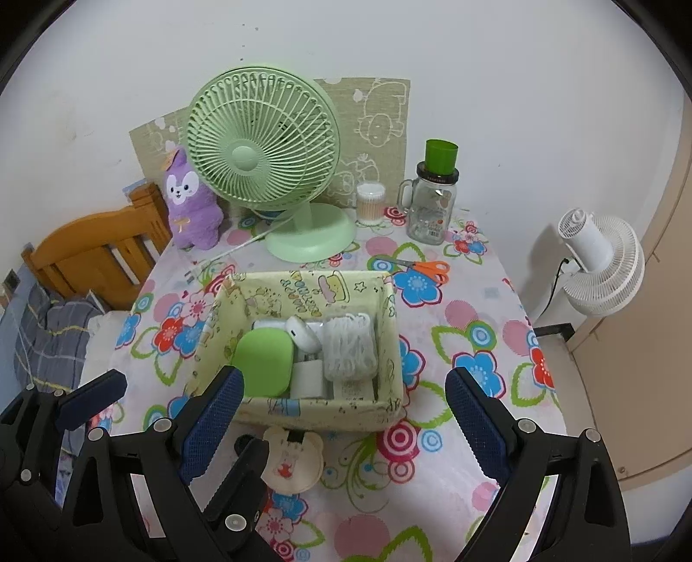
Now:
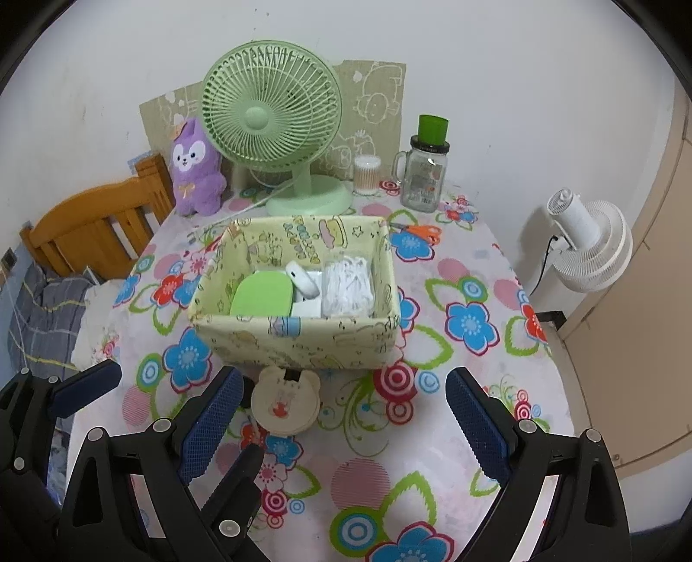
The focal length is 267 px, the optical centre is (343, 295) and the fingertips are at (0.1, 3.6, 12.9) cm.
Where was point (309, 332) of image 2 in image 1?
[310, 412]
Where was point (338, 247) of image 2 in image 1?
[340, 301]
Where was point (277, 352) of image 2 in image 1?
[279, 422]
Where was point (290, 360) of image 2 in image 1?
[293, 425]
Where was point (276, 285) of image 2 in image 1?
[276, 345]
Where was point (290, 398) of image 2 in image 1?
[294, 459]
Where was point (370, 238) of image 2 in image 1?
[373, 293]
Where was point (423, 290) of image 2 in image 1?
[429, 340]
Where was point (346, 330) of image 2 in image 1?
[347, 413]
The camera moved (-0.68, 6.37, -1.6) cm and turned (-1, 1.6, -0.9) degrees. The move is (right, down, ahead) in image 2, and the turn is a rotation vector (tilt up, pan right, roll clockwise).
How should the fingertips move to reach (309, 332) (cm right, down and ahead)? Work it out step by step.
In image 1: (310, 412)
Lens distortion: too large to triangulate
Depth by eye ≈ 22.1 cm
Right of the camera = (x - centre x) × depth / focal length = (309 - 343) × 22.1 / 267 = -2.8 cm
Down from the camera = (y - centre y) × depth / focal length = (332 - 295) × 22.1 / 267 = 3.1 cm
From the fingertips = (right, down, depth) - fingertips = (-2.8, 3.1, 22.1) - (0.1, 3.6, 12.9) = (-2.9, -0.5, 9.2) cm
Between the fingers? no
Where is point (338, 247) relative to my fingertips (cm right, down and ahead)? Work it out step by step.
In image 1: (340, 301)
Lens distortion: small
With the camera's turn undone = (340, 301) rotated by (1, -1.6, 0.9) degrees = (332, 296)
Disparity in y = 296 - 247 = 49 px
Pixels from centre = 296 - 295 = 1 px
Depth = (focal length × move down - pixels from centre × move ahead) / disparity = (267 × 6.37 - 1 × (-1.6)) / 49 = (1700.79 - (-1.6)) / 49 = 1702.39 / 49 = 34.7 cm
Right of the camera ≈ -0.7 cm
Down from the camera ≈ -6.4 cm
From the fingertips = (right, down, depth) - fingertips = (-0.7, -6.4, 34.7) - (0.1, 3.6, 12.9) = (-0.8, -10.0, 21.8) cm
Between the fingers? no
